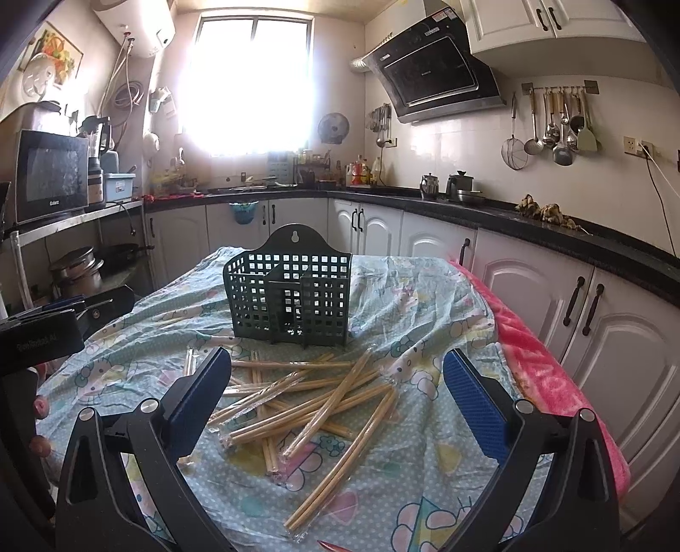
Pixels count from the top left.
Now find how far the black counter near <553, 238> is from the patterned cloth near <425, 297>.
35.9 centimetres

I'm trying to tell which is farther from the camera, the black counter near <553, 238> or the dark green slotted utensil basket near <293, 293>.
the black counter

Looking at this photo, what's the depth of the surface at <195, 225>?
144.0 centimetres

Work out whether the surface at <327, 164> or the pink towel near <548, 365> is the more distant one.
the surface at <327, 164>

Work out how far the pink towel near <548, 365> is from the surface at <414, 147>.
174.2 centimetres

